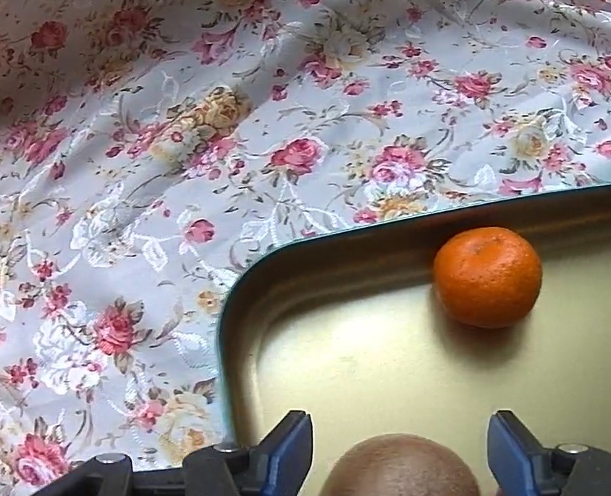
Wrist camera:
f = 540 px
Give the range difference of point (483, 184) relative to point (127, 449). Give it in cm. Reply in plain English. Measured from the camera, point (483, 184) sits behind point (127, 449) by 5.1 cm.
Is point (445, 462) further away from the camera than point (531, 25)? no
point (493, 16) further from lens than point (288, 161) yes
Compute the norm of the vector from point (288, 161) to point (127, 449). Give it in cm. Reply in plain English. Measured in 3D, the distance from point (288, 161) to point (127, 449) is 15.3 cm.
